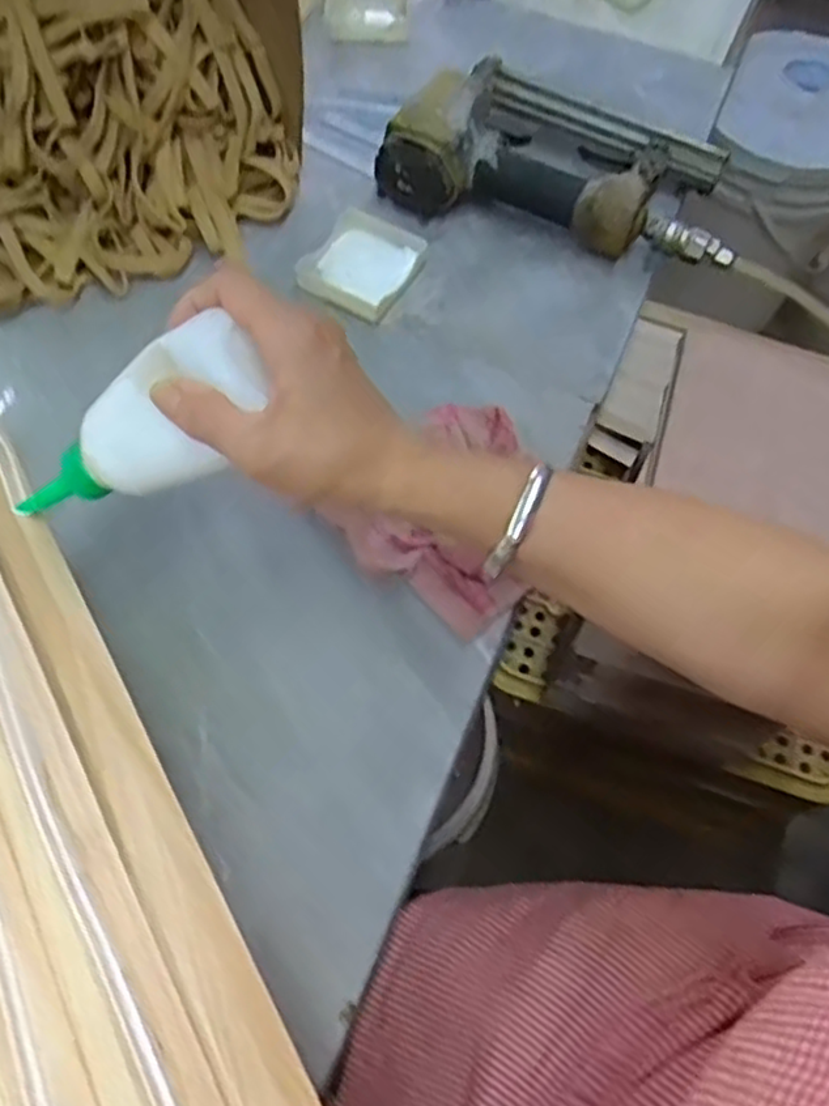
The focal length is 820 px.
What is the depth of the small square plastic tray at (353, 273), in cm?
60.2
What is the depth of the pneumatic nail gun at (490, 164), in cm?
62.4
